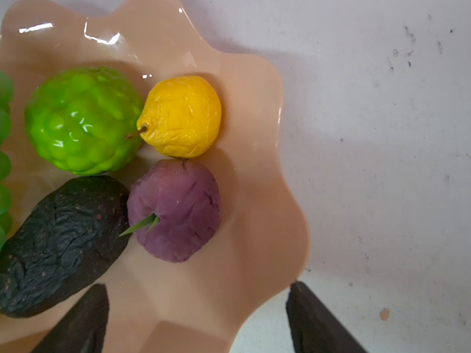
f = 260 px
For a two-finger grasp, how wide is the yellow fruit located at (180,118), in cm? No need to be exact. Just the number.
5
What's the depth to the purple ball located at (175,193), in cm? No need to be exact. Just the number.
15
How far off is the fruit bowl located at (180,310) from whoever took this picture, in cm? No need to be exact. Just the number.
16
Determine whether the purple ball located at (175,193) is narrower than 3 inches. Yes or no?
Yes.
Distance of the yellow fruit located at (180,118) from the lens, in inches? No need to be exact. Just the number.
6
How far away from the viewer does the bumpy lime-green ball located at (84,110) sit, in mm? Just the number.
151
